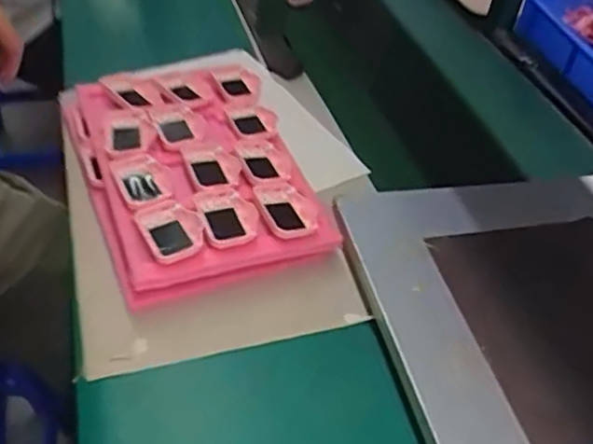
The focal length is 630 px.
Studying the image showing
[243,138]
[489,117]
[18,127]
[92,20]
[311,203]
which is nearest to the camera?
[311,203]

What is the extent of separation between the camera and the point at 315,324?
2.228 feet

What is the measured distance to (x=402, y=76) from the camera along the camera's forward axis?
1238 millimetres

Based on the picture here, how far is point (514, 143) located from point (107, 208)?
0.650m

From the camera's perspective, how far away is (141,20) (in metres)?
1.159

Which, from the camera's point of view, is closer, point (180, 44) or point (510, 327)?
point (510, 327)

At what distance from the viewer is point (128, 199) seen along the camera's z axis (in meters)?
0.684

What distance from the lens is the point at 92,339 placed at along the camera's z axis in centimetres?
61.3

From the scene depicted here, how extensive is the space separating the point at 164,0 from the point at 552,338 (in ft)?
3.027

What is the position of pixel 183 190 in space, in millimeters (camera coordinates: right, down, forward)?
(-131, -36, 722)

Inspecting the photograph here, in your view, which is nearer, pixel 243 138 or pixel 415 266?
pixel 415 266

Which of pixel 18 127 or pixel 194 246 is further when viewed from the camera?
pixel 18 127

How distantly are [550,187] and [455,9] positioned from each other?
23.06 inches

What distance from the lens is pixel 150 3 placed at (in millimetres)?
1185

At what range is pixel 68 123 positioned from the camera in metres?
0.827

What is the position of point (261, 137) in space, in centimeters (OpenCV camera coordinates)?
(-4.4, -10.6, 78.2)

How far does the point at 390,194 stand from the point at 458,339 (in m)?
0.227

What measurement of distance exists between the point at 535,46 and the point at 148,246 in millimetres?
823

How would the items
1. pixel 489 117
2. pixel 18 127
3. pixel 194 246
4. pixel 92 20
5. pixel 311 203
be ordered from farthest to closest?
1. pixel 18 127
2. pixel 92 20
3. pixel 489 117
4. pixel 311 203
5. pixel 194 246

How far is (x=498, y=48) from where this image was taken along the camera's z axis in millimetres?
1156

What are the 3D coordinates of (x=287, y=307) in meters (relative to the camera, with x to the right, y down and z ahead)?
(-0.010, 0.095, 0.698)

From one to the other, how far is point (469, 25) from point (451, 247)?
692 mm

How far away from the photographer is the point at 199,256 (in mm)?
647
